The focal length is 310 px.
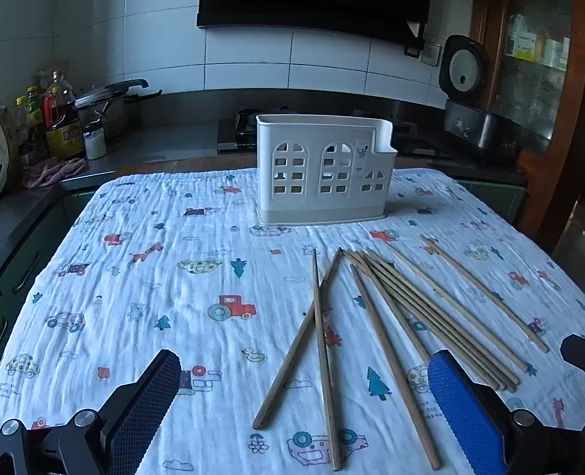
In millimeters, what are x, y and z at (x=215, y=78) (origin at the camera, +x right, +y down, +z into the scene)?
(-304, -626, 1062)

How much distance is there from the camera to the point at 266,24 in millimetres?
933

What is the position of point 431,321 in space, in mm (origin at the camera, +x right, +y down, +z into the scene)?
(139, 82, 277)

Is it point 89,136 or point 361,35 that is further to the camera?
point 361,35

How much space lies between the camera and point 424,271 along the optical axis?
1.155 ft

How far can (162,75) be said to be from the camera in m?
1.003

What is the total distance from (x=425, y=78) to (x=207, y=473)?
1538mm

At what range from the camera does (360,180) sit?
1.371 ft

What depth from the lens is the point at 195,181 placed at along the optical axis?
0.552 m

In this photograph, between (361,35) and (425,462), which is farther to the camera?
(361,35)

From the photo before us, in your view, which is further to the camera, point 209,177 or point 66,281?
point 209,177

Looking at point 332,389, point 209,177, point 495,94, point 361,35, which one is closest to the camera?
point 332,389

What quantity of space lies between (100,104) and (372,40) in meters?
1.066

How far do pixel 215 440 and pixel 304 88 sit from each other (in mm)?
1240

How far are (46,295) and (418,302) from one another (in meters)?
0.430

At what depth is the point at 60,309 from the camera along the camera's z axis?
26.2 cm

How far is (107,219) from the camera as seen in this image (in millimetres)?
431

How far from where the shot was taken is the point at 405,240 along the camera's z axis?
0.416 metres

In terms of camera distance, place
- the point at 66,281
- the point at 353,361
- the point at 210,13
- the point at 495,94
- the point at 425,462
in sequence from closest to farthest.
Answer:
1. the point at 425,462
2. the point at 353,361
3. the point at 66,281
4. the point at 210,13
5. the point at 495,94

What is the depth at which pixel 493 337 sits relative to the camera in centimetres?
25.7

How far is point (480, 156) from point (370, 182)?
0.836 meters

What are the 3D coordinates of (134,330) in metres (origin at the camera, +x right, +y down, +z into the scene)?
(-0.150, 0.084, 0.252)

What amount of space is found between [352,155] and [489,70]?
1.249m
